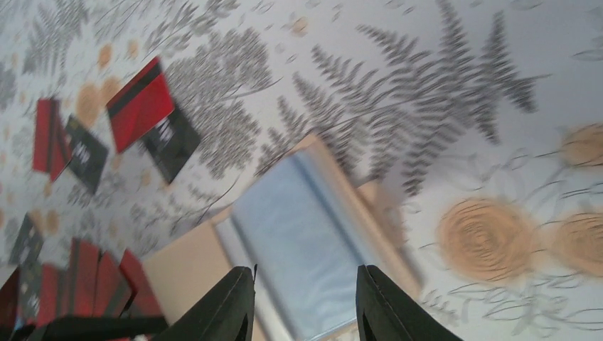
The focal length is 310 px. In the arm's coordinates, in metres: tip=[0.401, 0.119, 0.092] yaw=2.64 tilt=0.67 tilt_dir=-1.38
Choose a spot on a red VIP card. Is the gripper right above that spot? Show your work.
Red VIP card: at (51, 145)
Spot straight below the gripper: (379, 242)
Gap right in the image ~ -0.371 m
Gap up in the image ~ 0.083 m
Image right, in the arm's axes = (cos(yaw), sin(yaw)) = (cos(2.64), sin(2.64)) = (-0.877, 0.481)
Image up, in the arm's axes = (-sin(yaw), cos(yaw)) = (-0.481, -0.877)
Move = gap right * image right + gap up * image up = -0.371 * (-0.877, 0.481) + 0.083 * (-0.481, -0.877) = (0.285, -0.251) m
Target = tip + move = (0.401, 0.119) + (0.285, -0.251) = (0.686, -0.132) m
Length of the move = sqrt(0.285**2 + (-0.251)**2) = 0.380 m
Lined up (within 0.02 m)? 0.380 >= 0.02, so no
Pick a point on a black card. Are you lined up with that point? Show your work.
Black card: at (172, 140)
Spot straight below the gripper: (379, 242)
Gap right in the image ~ -0.166 m
Gap up in the image ~ 0.071 m
Image right, in the arm's axes = (cos(yaw), sin(yaw)) = (cos(2.64), sin(2.64)) = (-0.877, 0.481)
Image up, in the arm's axes = (-sin(yaw), cos(yaw)) = (-0.481, -0.877)
Move = gap right * image right + gap up * image up = -0.166 * (-0.877, 0.481) + 0.071 * (-0.481, -0.877) = (0.111, -0.142) m
Target = tip + move = (0.401, 0.119) + (0.111, -0.142) = (0.512, -0.023) m
Length of the move = sqrt(0.111**2 + (-0.142)**2) = 0.180 m
Lined up (within 0.02 m)? 0.180 >= 0.02, so no
